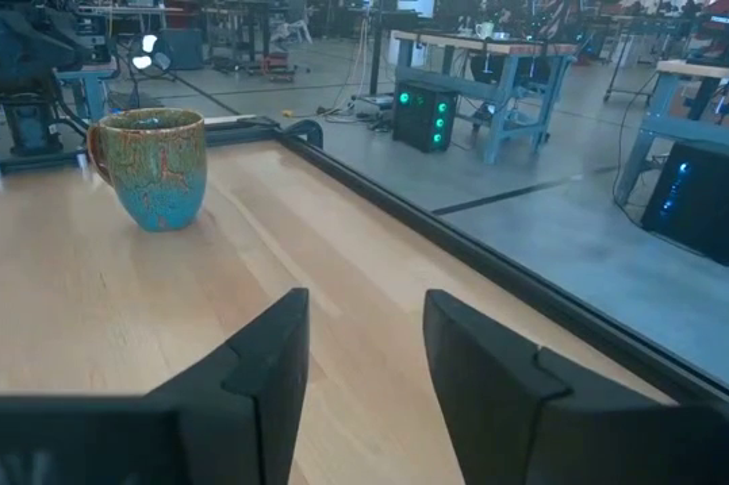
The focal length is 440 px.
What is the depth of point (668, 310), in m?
1.833
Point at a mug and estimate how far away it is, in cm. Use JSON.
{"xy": [148, 142], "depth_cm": 40.8}
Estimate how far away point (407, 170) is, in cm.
312.2
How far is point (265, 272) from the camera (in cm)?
40.4
